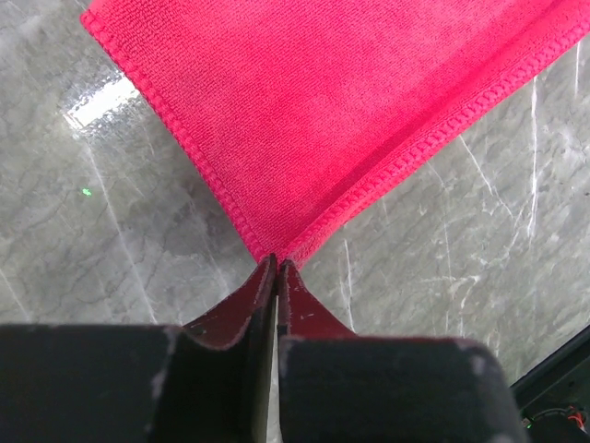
- From this vantage point, how far off is the surface at (x=475, y=237) in centimeters?
- 22.3 cm
- From this vantage point, how far off is the surface at (x=536, y=282) in centimeters?
- 25.3 cm
- From this vantage point, how far off is the surface at (x=510, y=17) in centimeters?
- 17.4 cm
- From this vantage point, how far off is the surface at (x=244, y=404) in centimeters?
- 6.0 cm
- From this vantage point, how far off is the surface at (x=364, y=132) in centimeters?
- 17.3 cm
- From this vantage point, how far off is the surface at (x=151, y=333) in centimeters?
- 3.4 cm
- Distance of the surface at (x=364, y=132) relative to the surface at (x=475, y=237) in centimeters?
- 10.7 cm
- please estimate depth for the surface at (x=215, y=217)
[centimeters]
- 17.3 cm
